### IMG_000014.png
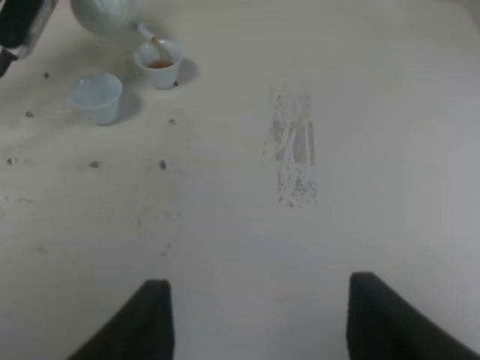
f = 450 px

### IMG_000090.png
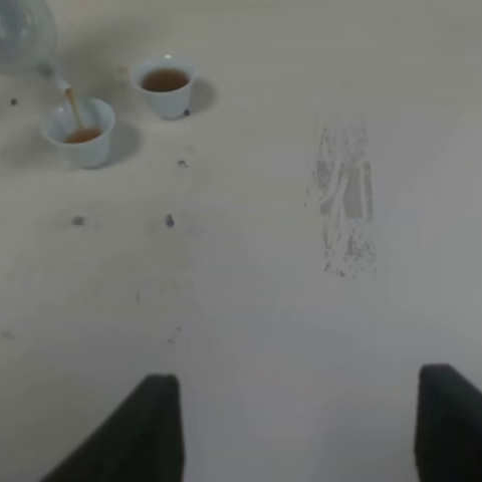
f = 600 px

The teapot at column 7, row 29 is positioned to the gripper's left.
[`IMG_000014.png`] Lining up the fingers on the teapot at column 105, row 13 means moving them 14.1 centimetres to the left and 5.6 centimetres up.
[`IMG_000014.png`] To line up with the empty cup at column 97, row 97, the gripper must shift left.
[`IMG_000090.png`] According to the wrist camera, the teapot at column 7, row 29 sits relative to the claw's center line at 4.9 centimetres up.
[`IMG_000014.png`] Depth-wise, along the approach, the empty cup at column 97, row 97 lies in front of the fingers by 40.7 centimetres.
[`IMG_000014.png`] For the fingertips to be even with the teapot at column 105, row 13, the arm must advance 40.5 centimetres.
